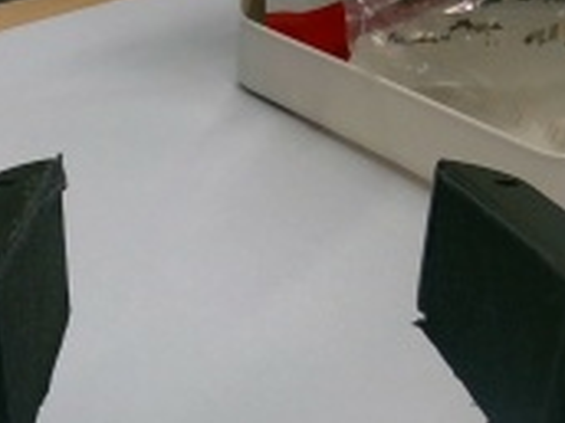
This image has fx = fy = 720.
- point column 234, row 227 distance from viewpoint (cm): 36
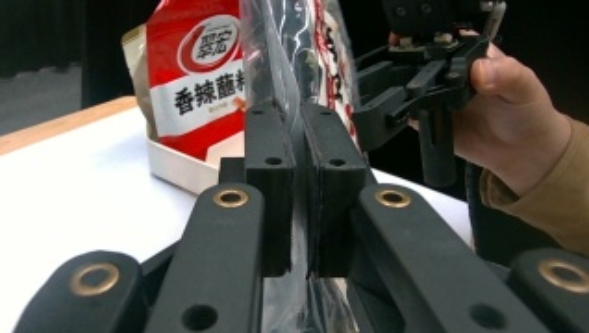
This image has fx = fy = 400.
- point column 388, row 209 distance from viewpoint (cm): 8
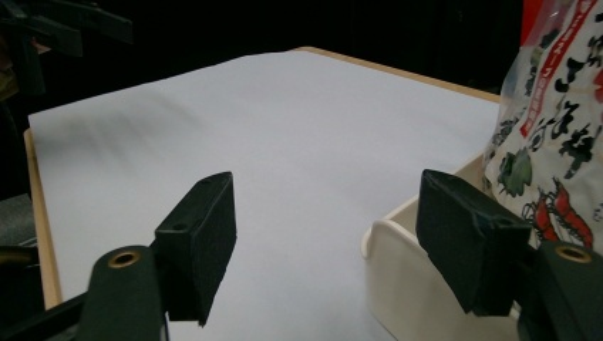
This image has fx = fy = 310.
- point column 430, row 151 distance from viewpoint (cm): 33
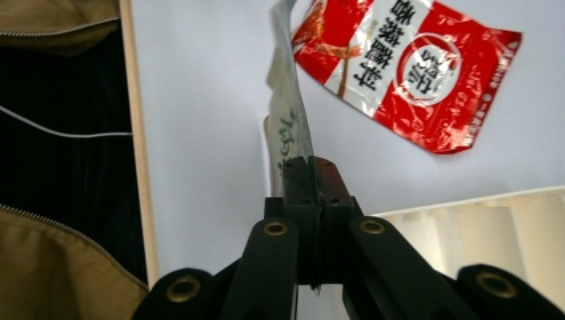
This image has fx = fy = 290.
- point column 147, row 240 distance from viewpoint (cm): 25
